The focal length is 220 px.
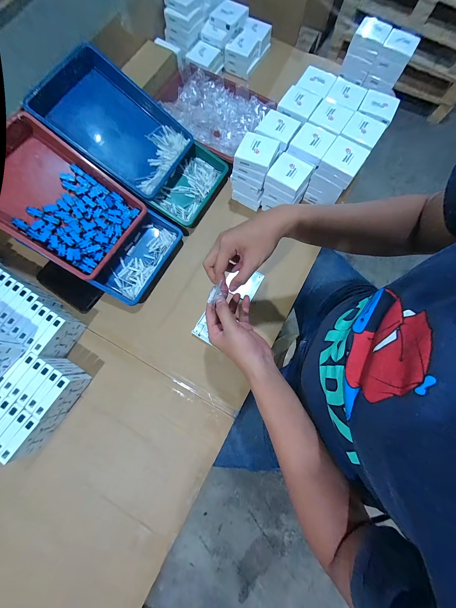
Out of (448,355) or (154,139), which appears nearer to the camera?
(448,355)

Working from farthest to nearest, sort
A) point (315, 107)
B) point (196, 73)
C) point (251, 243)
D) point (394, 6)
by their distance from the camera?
point (394, 6), point (196, 73), point (315, 107), point (251, 243)

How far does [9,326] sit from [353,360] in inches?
25.41

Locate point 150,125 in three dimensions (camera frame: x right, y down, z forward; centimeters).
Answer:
(-21.2, -48.5, 59.4)

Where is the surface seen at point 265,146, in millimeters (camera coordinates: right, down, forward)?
(88, -374, 522)

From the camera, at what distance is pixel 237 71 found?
736 mm

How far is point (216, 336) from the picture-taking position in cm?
37.4

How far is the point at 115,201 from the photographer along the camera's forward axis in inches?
21.53

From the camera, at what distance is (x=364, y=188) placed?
1697 millimetres

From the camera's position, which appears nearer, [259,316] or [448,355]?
[448,355]

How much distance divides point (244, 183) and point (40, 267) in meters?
0.580

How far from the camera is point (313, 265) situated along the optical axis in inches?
23.77

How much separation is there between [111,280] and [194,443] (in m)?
0.435

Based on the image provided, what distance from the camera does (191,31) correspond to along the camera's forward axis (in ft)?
2.134

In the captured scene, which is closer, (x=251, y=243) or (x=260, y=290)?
(x=251, y=243)

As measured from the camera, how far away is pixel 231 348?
1.126 ft

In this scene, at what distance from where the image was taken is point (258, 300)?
0.582 meters

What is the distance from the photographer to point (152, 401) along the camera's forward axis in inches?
20.45

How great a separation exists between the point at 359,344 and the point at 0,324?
0.670 metres

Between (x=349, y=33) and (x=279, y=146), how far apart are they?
184.2 cm

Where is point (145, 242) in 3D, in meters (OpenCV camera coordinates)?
(-0.223, -0.164, 0.590)

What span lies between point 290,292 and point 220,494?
1.092 m

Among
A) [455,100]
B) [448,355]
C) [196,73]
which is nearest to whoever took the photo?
[448,355]
